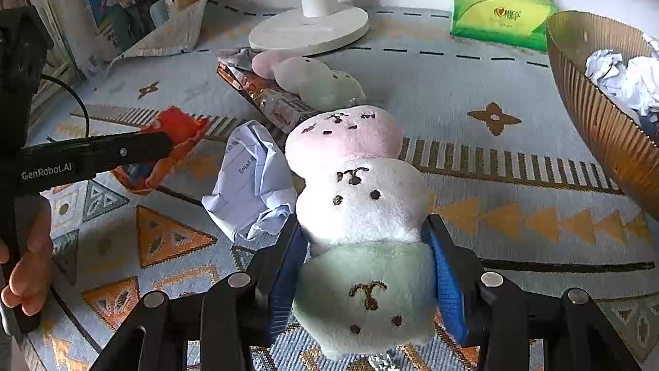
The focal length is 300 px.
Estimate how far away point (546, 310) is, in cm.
6.2
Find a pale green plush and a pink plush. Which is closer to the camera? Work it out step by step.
Pale green plush: at (362, 297), depth ≈ 8.1 cm
Pink plush: at (329, 139), depth ≈ 12.1 cm
Depths: 8.1 < 12.1
Answer: pale green plush
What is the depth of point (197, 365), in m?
0.10
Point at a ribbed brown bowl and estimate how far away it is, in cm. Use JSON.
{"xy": [582, 32], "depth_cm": 22.2}
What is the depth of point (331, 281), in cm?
8.6
